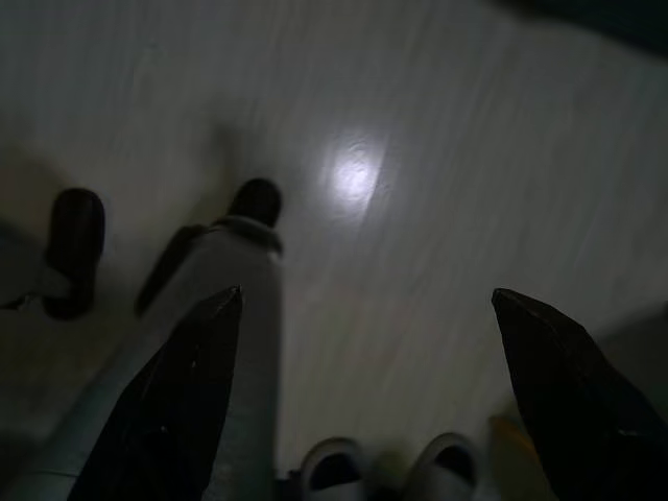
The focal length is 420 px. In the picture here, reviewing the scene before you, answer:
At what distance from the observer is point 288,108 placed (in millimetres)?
591

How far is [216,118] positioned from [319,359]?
38.7 cm

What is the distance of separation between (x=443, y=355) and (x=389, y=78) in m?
0.419

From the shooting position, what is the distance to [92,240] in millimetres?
518

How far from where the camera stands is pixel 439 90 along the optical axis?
585 mm

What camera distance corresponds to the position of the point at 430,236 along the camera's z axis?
631mm

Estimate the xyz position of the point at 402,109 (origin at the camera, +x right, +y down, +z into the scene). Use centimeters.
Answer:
(9.6, -19.0, 58.7)

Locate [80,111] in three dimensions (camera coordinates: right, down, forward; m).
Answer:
(-0.341, -0.183, 0.572)

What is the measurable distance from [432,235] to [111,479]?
0.598 meters

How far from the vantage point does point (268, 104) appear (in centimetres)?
58.7

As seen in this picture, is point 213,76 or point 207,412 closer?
point 207,412

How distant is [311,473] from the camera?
67.2 cm

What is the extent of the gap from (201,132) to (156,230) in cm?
15.4

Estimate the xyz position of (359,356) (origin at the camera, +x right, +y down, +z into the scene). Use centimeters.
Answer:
(4.1, 17.1, 66.0)

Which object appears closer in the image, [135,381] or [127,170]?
[135,381]

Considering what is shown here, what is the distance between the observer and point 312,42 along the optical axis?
1.889 feet

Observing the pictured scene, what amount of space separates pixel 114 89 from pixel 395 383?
589 mm

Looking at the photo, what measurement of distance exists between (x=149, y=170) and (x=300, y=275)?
25.8 centimetres

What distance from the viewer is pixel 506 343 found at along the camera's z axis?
0.107 m

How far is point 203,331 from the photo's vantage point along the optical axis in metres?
0.088
